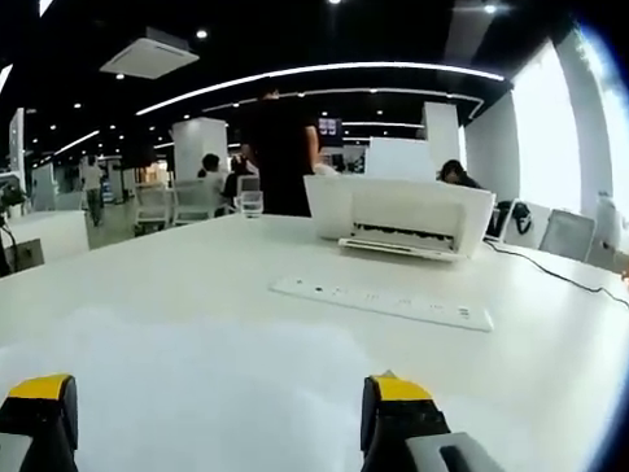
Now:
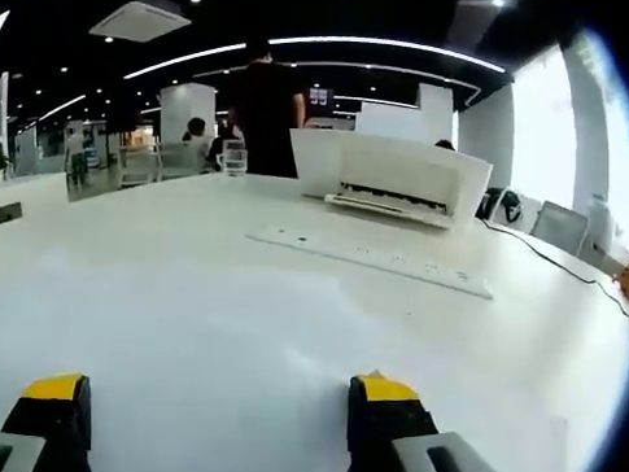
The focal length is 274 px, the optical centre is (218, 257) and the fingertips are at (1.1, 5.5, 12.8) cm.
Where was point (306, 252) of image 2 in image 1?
[321, 302]
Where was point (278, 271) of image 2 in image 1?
[292, 323]
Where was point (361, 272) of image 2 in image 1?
[371, 320]
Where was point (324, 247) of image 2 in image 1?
[338, 296]
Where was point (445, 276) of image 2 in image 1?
[449, 315]
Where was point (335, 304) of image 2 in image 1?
[344, 354]
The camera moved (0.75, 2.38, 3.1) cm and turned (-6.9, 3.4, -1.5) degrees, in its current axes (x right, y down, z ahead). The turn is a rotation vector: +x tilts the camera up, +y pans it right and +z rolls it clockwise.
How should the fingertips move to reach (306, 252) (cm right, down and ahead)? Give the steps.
Same point in image 1: (321, 302)
Lens distortion: too large to triangulate
Estimated depth ≈ 26.9 cm
Right of the camera ≈ 9.0 cm
Down from the camera ≈ -0.5 cm
Offset = (right, down, depth) - fingertips = (9.0, -0.5, 26.9) - (1.1, 5.5, 12.8) = (7.9, -6.0, 14.1) cm
Between the fingers? no
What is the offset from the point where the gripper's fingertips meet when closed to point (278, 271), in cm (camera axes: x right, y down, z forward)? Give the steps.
Same point in image 1: (292, 323)
Lens distortion: too large to triangulate
Estimated depth ≈ 22.9 cm
Right of the camera = (x - centre x) * depth / focal length = (278 - 218) * 22.9 / 274 = 5.0 cm
Down from the camera = (y - centre y) * depth / focal length = (271 - 257) * 22.9 / 274 = 1.2 cm
Offset = (right, down, depth) - fingertips = (5.0, 1.2, 22.9) - (1.1, 5.5, 12.8) = (3.9, -4.3, 10.1) cm
Between the fingers? no
